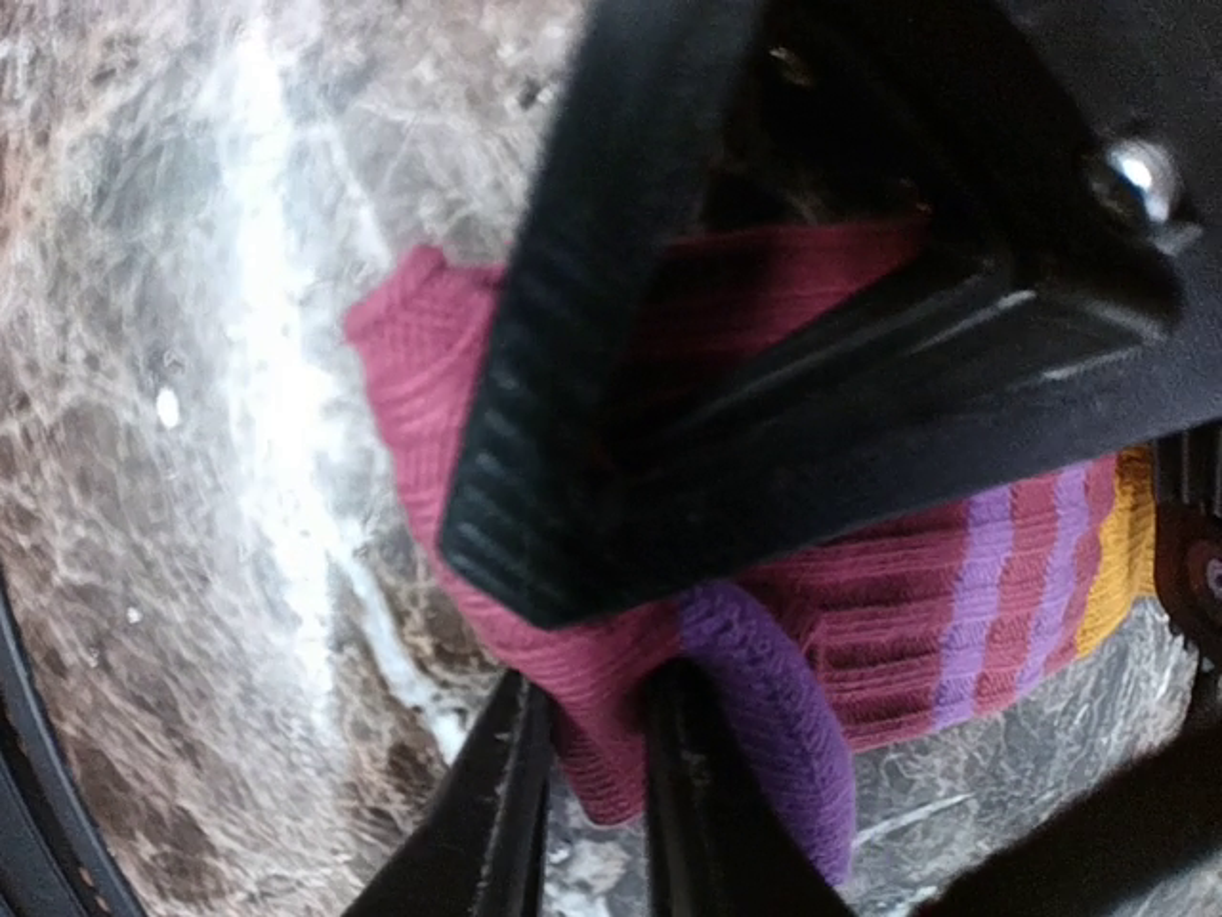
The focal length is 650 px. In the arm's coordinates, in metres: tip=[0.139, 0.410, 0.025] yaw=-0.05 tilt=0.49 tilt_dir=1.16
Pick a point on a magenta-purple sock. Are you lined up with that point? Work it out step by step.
Magenta-purple sock: at (778, 711)
Going straight down, the gripper lands at: (600, 693)
Gap right in the picture ≈ 0.023 m
Gap up in the picture ≈ -0.003 m
Picture right, in the arm's axes = (cos(yaw), sin(yaw)) = (cos(-0.05), sin(-0.05)) = (0.999, -0.050)
Picture up, in the arm's axes = (-sin(yaw), cos(yaw)) = (0.050, 0.999)
Move = gap right × picture right + gap up × picture up = 0.023 × (0.999, -0.050) + (-0.003) × (0.050, 0.999) = (0.023, -0.004) m
Target = tip + move = (0.139, 0.410) + (0.023, -0.004) = (0.162, 0.406) m
Length of the move = √(0.023² + (-0.004)²) = 0.023 m
Lined up (within 0.02 m)? 0.023 ≥ 0.02, so no
